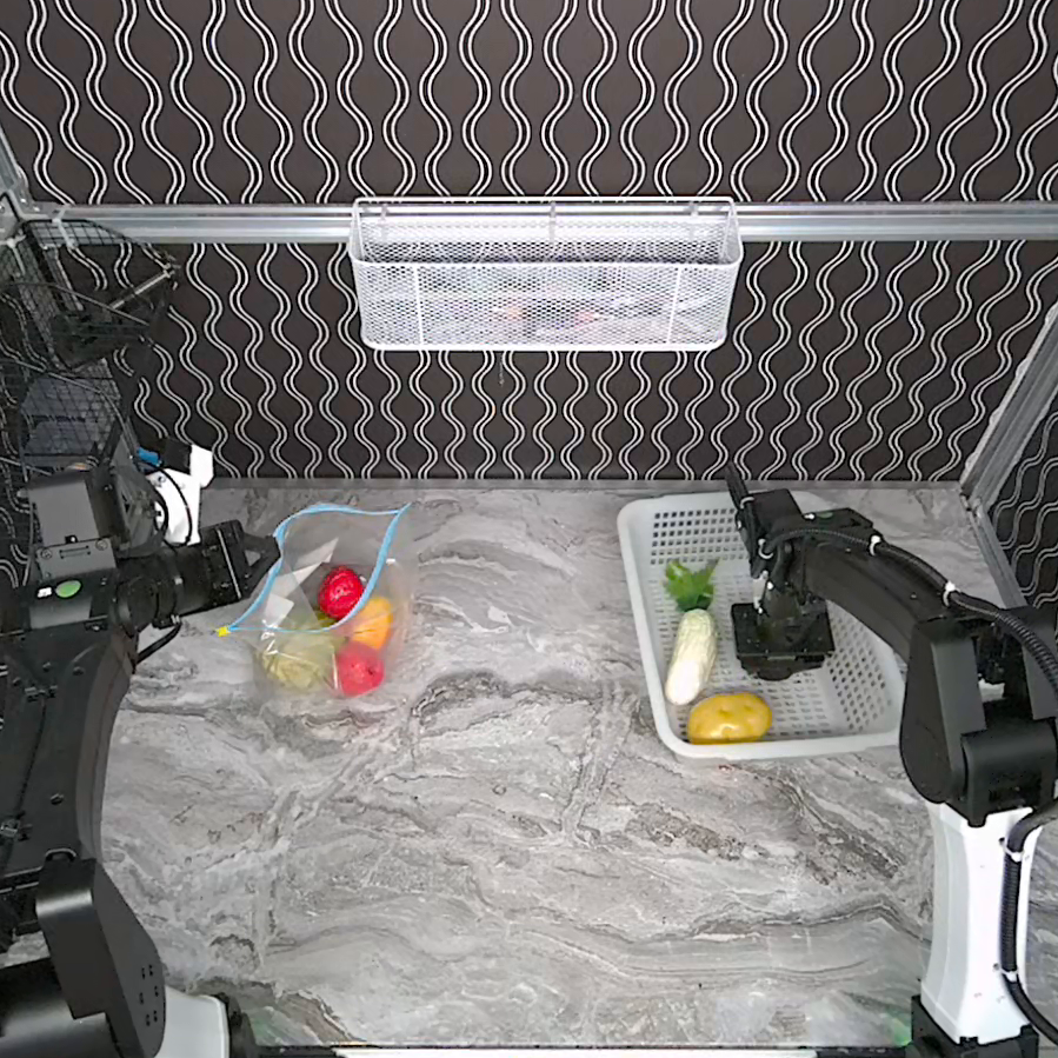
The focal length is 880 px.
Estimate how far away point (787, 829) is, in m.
0.922
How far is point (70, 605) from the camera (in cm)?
57.1
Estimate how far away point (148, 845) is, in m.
0.906
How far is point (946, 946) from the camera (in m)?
0.655
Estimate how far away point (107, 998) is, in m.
0.432
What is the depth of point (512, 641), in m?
1.068
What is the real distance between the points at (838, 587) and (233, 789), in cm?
65.0
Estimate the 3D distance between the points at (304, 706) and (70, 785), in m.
0.536
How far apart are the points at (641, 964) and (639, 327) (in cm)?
63.5
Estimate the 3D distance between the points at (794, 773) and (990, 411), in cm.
58.5
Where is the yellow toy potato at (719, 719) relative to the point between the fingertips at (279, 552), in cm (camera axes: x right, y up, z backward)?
43.7, -17.4, -11.7
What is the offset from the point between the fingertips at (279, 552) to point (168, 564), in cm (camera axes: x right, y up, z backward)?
-5.5, -1.3, 12.1
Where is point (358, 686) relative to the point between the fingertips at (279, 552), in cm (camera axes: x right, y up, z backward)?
4.7, -14.3, -14.6
